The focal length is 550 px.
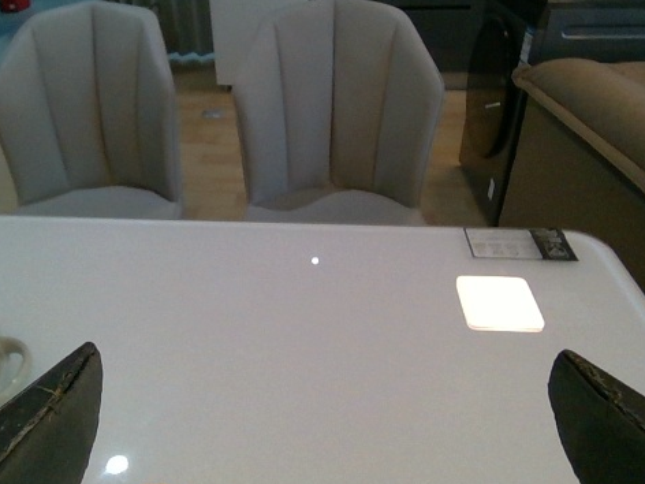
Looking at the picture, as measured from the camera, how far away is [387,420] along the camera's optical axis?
0.52 meters

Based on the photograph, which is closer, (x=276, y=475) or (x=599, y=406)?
(x=599, y=406)

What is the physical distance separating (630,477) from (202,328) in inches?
22.47

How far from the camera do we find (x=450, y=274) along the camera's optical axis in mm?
726

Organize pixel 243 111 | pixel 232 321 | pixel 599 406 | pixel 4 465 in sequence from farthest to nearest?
pixel 243 111 → pixel 232 321 → pixel 599 406 → pixel 4 465

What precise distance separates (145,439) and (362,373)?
22.5 cm

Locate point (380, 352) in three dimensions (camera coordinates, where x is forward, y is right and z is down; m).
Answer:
(0.601, 0.062, 0.120)

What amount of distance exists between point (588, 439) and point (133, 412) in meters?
0.49

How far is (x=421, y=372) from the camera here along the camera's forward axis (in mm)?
578

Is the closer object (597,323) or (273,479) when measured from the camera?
(273,479)

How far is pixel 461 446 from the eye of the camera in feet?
1.65

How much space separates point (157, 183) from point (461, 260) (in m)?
0.85

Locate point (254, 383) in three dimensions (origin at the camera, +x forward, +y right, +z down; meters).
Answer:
(0.553, -0.070, 0.145)

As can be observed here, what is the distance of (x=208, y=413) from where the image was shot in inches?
20.32

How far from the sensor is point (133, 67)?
1198 mm

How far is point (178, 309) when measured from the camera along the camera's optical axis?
0.65 meters

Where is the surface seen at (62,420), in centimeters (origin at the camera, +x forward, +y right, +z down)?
(8.0, -4.0, 2.7)

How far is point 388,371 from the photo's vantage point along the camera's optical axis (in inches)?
22.75

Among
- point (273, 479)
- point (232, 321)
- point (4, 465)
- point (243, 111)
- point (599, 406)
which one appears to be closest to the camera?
point (4, 465)

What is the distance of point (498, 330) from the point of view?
641 mm

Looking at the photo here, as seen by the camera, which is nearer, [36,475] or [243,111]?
[36,475]

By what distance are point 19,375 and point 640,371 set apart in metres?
0.60

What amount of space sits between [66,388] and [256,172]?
1.21m
